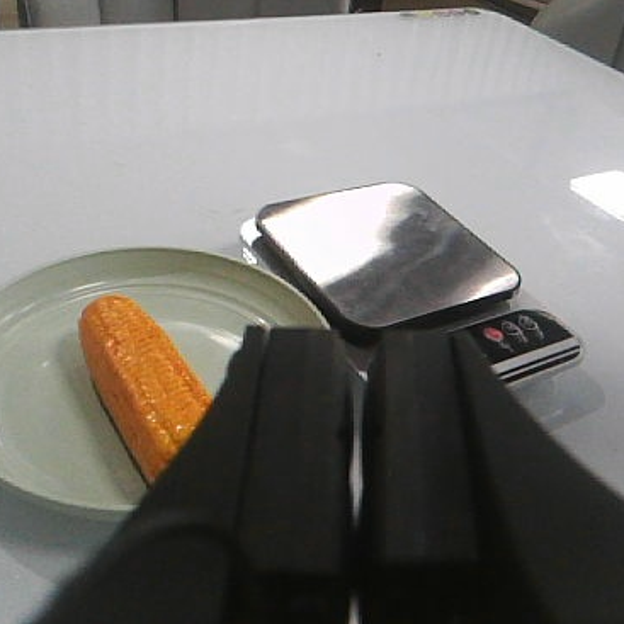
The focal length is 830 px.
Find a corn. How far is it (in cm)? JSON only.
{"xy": [152, 393], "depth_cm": 38.3}
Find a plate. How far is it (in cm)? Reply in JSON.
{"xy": [24, 410], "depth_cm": 40.9}
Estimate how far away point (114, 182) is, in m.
0.630
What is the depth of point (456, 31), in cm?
108.7
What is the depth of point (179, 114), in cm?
74.9
